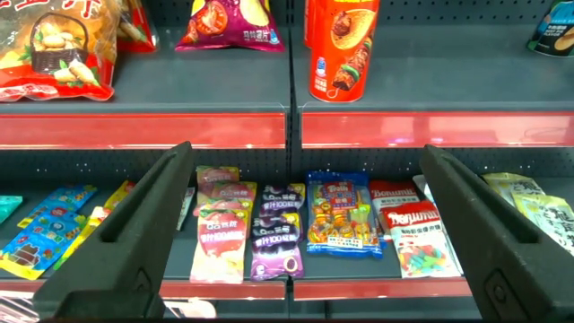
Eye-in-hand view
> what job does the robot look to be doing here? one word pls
Picking
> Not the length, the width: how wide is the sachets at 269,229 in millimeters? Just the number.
114
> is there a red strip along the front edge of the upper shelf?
Yes, there is
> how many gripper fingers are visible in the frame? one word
Two
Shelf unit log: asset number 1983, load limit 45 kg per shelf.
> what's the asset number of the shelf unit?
The shelf unit's asset number is 1983.
